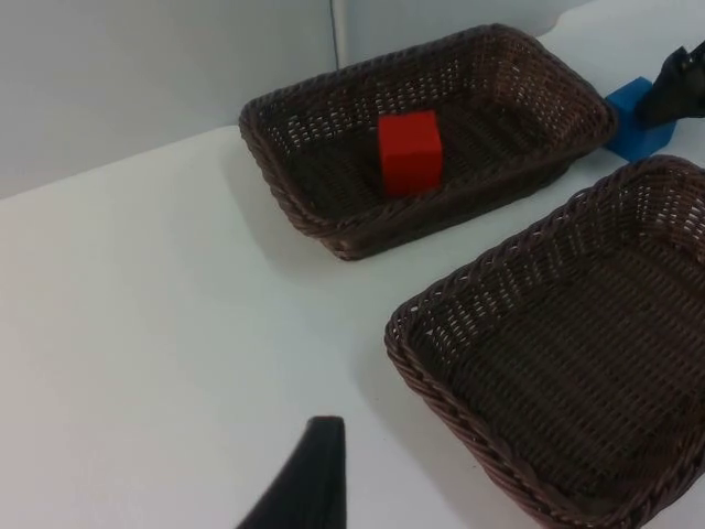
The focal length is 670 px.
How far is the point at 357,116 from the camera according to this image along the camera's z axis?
0.647 meters

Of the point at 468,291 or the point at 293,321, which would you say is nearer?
the point at 468,291

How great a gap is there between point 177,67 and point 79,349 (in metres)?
0.278

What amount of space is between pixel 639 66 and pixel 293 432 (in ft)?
1.767

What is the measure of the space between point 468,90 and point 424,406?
0.346 metres

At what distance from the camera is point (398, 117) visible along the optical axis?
58.4 cm

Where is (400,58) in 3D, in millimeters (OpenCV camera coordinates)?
(41, -205, 639)

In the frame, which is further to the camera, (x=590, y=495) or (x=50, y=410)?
(x=50, y=410)

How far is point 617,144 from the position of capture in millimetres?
631

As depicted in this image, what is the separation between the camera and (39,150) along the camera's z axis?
0.634m

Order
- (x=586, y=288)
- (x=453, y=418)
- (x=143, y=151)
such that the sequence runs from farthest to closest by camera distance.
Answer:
(x=143, y=151) → (x=586, y=288) → (x=453, y=418)

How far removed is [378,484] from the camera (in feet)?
1.477

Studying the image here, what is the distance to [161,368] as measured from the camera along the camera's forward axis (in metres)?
0.519

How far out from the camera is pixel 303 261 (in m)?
0.579

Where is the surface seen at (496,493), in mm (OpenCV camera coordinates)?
(91, 141, 442)

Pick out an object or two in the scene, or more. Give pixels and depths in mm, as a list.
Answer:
- blue cube [632, 130]: 610 mm
- red cube [411, 153]: 558 mm

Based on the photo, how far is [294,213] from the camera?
0.517 meters

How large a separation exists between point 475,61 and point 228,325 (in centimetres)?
35.6
